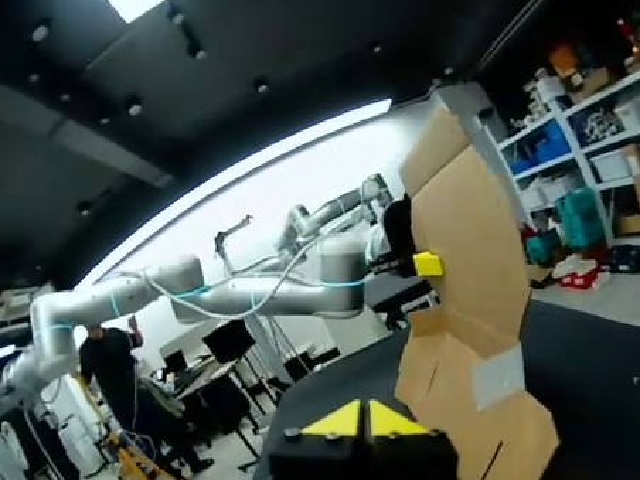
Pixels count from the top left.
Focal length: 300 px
| distance from camera to the spot at pixel (390, 223) | 42 centimetres |
| the spot at pixel (272, 162) distance from viewpoint | 355 centimetres |
| viewer distance to the spot at pixel (174, 419) | 226 centimetres |
| the spot at pixel (231, 203) depth (from camera) | 354 centimetres |
